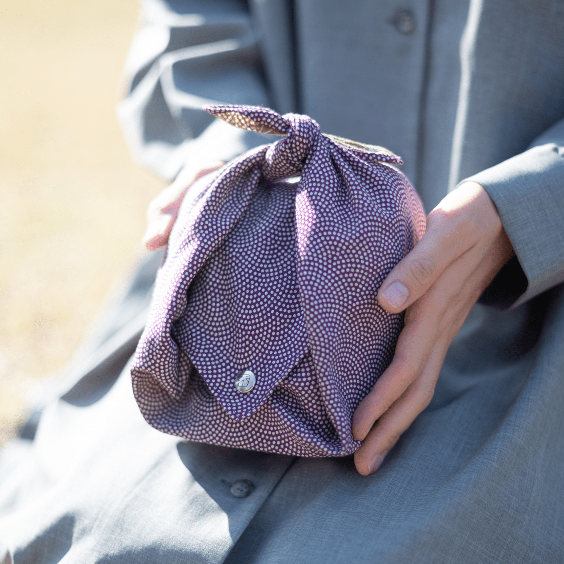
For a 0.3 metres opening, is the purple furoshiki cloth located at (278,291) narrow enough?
Yes.
